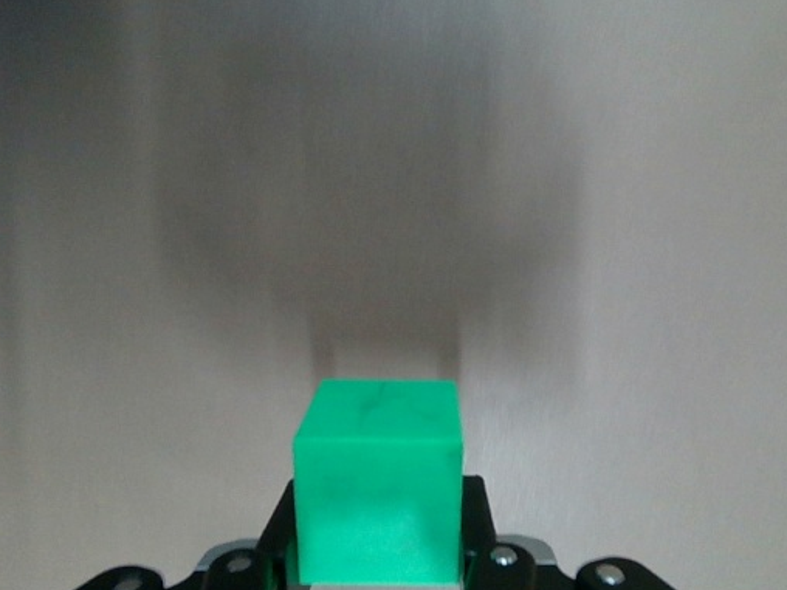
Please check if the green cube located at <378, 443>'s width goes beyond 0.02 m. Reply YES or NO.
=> YES.
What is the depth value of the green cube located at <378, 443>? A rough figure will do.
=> It's 0.12 m away.
